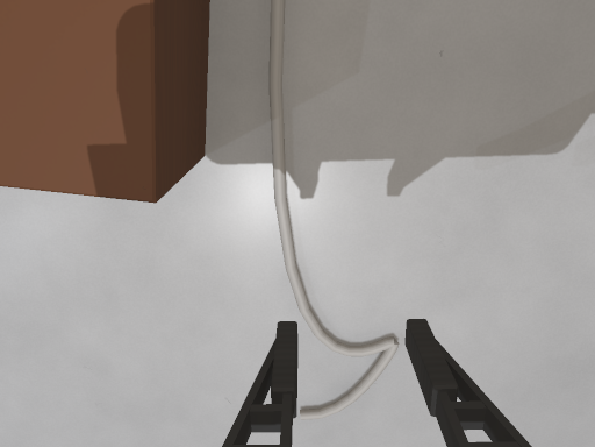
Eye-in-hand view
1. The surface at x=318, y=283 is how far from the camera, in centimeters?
17.0 centimeters
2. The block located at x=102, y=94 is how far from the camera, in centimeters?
9.1 centimeters
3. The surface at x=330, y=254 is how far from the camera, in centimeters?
16.5 centimeters
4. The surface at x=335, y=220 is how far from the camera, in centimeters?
16.0 centimeters
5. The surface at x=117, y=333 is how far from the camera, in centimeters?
18.0 centimeters
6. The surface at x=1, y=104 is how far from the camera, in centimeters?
9.1 centimeters
